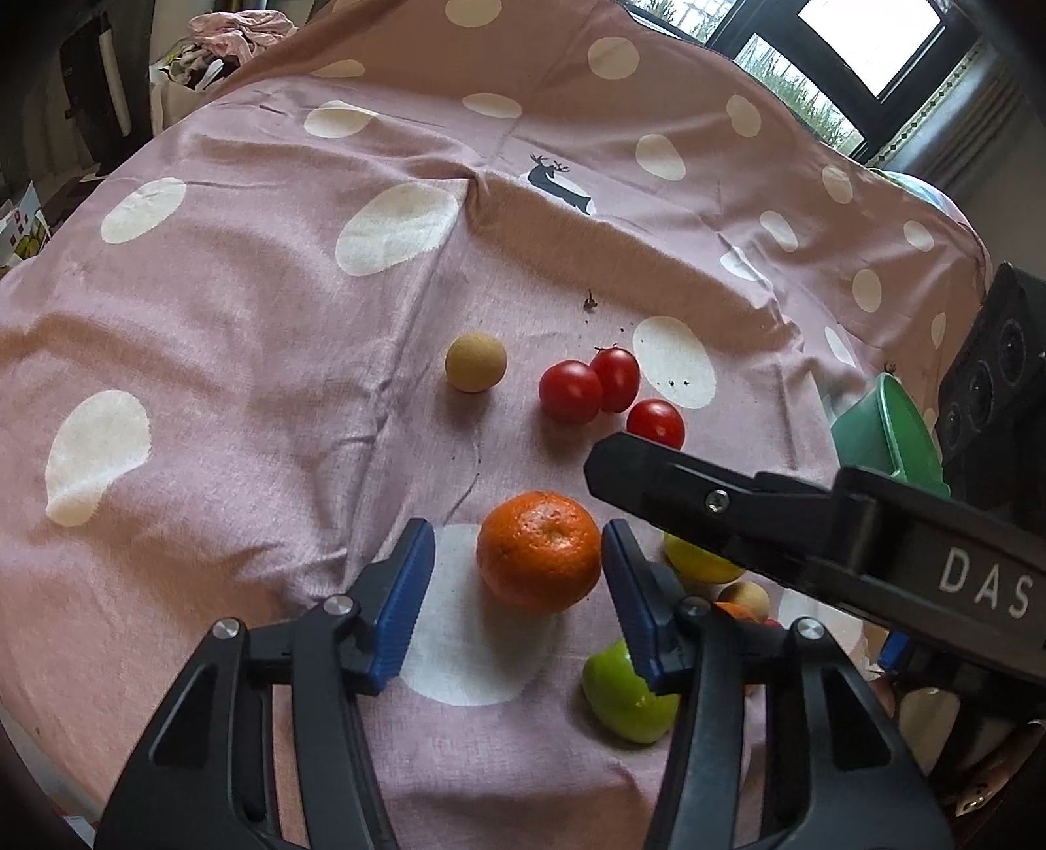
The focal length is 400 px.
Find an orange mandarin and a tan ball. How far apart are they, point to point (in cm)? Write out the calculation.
Orange mandarin: pixel (539, 551), depth ~ 11.7 cm
Tan ball: pixel (474, 361), depth ~ 16.1 cm
Offset in the image plane ~ 6.9 cm
Depth offset = 16.1 - 11.7 = 4.4 cm
Total distance = sqrt(offset in the image plane**2 + depth offset**2) = sqrt(6.9**2 + 4.4**2) = 8.2 cm
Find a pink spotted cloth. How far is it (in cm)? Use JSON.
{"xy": [248, 365], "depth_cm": 14.1}
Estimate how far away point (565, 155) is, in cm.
32.2
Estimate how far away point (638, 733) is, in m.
0.11
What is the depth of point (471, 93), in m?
0.34
